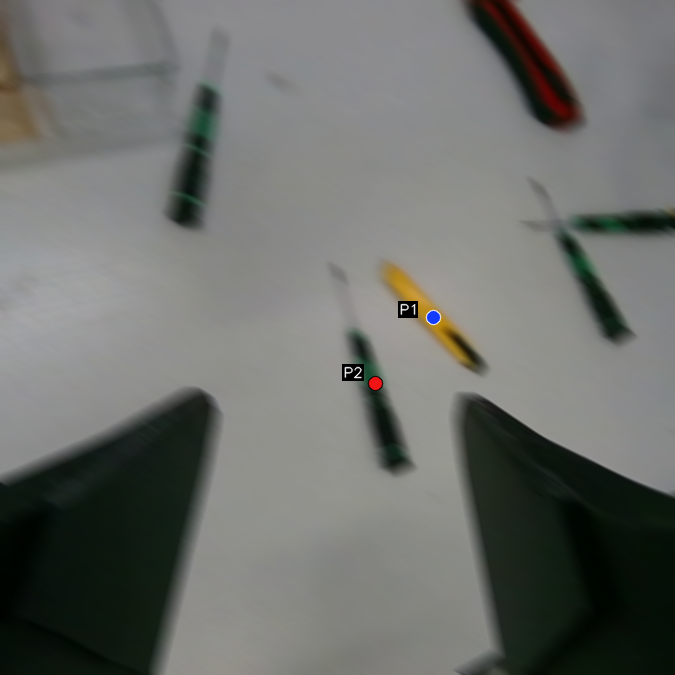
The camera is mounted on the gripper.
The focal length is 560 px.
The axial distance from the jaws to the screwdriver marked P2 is 13.7 cm.
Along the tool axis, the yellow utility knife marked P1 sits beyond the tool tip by 18.6 cm.
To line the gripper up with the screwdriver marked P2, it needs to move 1.8 cm to the right.
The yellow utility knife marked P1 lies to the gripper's right.
